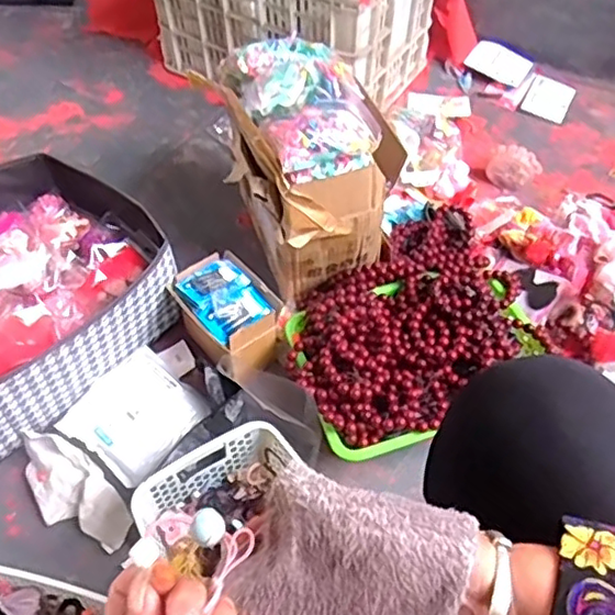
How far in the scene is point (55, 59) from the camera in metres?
1.506

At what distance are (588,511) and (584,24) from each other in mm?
1289

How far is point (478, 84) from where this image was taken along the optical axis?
144.7cm

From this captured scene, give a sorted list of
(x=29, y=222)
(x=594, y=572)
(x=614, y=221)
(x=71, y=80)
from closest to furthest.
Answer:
(x=594, y=572), (x=29, y=222), (x=614, y=221), (x=71, y=80)

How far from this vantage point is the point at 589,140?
52.50 inches

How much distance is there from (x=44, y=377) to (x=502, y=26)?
1.238m

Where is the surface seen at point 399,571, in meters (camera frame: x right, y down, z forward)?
(0.045, 0.131, 0.322)

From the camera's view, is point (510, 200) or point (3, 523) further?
point (510, 200)

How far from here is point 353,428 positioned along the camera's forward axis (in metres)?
0.819

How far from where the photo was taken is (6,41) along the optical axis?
1544 mm

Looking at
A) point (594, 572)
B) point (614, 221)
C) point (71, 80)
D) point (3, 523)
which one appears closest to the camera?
point (594, 572)

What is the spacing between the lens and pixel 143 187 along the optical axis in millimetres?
1223

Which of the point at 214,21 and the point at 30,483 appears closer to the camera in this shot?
the point at 30,483

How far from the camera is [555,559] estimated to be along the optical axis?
31.8cm

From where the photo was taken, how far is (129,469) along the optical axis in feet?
2.769

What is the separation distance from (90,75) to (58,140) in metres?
0.230

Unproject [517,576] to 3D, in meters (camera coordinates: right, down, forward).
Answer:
(0.104, 0.133, 0.323)

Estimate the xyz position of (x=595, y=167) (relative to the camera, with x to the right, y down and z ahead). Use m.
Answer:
(0.570, -0.277, 1.289)

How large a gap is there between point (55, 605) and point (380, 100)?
1063 mm

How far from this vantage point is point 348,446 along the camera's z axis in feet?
2.681

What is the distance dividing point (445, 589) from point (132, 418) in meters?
0.635

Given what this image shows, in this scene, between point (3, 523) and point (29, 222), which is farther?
point (29, 222)

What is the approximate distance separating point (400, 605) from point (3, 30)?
1.692 meters
